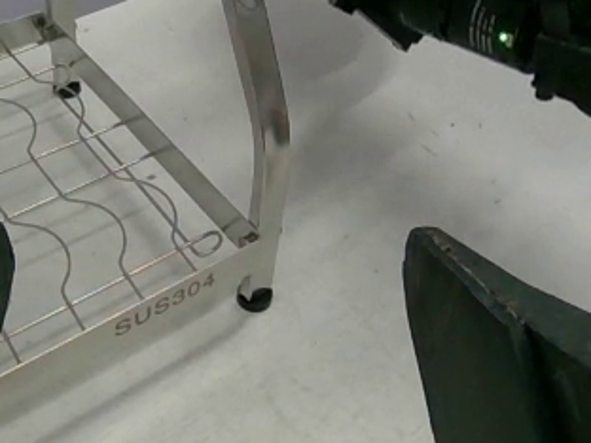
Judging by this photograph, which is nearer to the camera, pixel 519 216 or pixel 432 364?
pixel 432 364

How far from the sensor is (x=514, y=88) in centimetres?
70.0

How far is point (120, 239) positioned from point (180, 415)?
140 mm

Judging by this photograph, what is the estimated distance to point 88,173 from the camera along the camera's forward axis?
557 mm

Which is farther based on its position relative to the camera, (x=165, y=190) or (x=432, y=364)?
(x=165, y=190)

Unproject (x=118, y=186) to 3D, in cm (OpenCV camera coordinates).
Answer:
(-13.4, -2.6, 55.2)

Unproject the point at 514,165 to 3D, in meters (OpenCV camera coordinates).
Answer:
(0.179, -0.047, 0.626)

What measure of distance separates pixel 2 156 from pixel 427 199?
0.330 metres

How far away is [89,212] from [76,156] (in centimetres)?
6.2

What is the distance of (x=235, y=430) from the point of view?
1.437 feet

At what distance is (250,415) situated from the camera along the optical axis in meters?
0.445

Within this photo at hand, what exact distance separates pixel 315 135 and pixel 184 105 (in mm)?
114

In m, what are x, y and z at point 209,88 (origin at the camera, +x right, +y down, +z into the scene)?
(-0.076, -0.117, 0.645)

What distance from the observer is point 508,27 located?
0.426 m

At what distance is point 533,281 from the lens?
0.546 meters

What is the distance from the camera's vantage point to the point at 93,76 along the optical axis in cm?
54.8

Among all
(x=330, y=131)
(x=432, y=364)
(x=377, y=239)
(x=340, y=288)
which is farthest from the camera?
(x=330, y=131)

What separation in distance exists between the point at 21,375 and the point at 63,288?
0.402ft

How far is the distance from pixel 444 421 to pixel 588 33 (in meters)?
0.332

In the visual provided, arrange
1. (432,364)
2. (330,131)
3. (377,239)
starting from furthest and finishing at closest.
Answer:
(330,131)
(377,239)
(432,364)

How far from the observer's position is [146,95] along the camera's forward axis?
628mm

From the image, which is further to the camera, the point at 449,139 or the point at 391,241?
the point at 449,139

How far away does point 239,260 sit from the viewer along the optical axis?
1.452 feet
